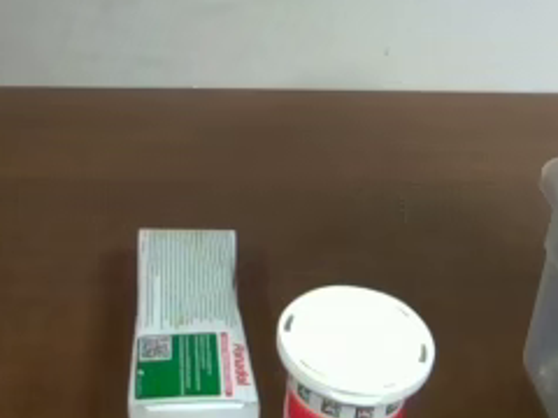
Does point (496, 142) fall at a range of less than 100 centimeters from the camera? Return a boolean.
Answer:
true
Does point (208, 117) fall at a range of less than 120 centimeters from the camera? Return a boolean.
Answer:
true
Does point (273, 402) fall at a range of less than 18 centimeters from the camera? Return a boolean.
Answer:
false
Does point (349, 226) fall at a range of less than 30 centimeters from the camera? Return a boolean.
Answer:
false
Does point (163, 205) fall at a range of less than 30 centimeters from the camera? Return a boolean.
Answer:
false
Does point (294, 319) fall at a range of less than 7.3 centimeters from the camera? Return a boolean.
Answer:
false
